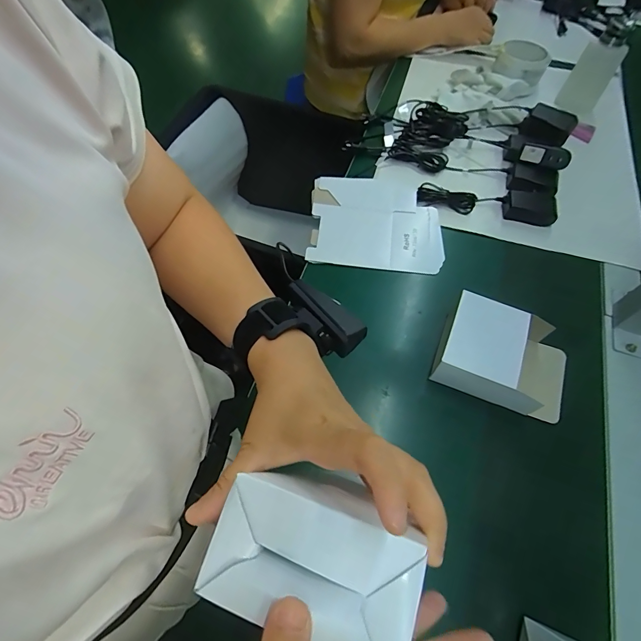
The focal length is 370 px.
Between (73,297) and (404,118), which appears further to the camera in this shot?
(404,118)

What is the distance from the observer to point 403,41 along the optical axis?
0.772m

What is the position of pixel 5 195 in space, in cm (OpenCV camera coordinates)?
(-10.4, -4.1, 12.4)

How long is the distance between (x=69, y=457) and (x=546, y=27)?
1217 millimetres

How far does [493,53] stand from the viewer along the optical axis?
747mm

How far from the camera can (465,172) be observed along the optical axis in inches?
24.45

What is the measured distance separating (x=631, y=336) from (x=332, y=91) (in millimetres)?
814

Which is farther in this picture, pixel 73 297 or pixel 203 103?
pixel 203 103

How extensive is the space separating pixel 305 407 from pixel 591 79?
32.25 inches

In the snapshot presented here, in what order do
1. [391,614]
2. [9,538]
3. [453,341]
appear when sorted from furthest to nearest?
[453,341]
[391,614]
[9,538]

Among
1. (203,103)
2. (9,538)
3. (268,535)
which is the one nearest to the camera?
(9,538)

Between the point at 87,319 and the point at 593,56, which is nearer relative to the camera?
the point at 87,319

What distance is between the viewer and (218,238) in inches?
12.29

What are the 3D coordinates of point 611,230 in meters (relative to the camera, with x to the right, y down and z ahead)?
(0.735, -0.228, 0.948)

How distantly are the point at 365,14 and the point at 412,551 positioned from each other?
2.728 feet

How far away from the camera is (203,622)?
308 millimetres

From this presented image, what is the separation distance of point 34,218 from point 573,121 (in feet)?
2.464

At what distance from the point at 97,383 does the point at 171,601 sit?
0.636ft

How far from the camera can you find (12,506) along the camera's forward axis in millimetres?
134

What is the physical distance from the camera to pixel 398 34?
30.03 inches

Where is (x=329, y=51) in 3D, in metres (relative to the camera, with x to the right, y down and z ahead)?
(0.020, -0.578, 0.804)

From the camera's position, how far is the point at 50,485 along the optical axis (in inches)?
5.72

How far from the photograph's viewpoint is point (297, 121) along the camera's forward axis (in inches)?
32.19
